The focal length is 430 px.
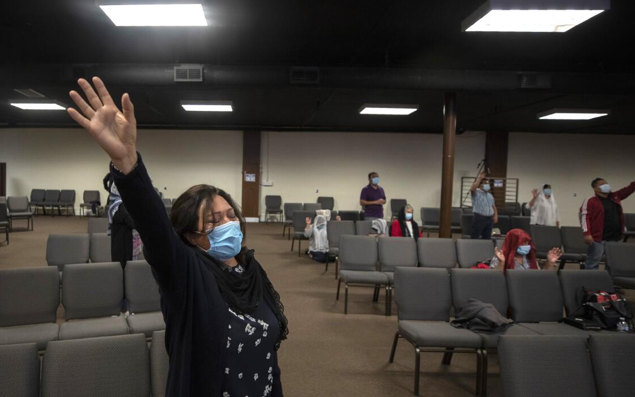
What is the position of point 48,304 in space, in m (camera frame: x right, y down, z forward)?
(-2.14, 0.84, 3.47)

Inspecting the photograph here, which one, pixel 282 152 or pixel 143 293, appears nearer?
pixel 143 293

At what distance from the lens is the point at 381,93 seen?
957 centimetres

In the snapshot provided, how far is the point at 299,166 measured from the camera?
15701mm

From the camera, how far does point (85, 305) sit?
359cm

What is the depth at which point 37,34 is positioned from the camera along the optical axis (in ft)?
21.1

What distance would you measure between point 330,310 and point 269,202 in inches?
396

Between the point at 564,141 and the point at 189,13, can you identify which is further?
the point at 564,141

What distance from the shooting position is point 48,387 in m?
2.02

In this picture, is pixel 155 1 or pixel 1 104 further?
pixel 1 104

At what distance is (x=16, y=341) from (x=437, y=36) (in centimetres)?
593

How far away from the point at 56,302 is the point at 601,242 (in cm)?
640

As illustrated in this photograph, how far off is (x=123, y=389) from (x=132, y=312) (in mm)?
1728

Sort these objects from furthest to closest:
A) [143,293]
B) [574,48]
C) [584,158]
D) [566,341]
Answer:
[584,158]
[574,48]
[143,293]
[566,341]

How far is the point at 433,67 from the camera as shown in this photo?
7.51 m

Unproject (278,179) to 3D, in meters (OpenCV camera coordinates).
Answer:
(-1.41, -0.69, 15.67)

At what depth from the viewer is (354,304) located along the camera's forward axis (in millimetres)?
5561

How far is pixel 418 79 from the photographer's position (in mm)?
7129

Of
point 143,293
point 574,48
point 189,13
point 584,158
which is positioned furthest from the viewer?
point 584,158

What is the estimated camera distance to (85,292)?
3.58 metres

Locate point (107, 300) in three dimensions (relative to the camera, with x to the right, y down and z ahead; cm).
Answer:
(-175, 85, 364)

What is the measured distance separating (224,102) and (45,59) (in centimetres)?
373

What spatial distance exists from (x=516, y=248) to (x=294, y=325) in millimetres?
2437
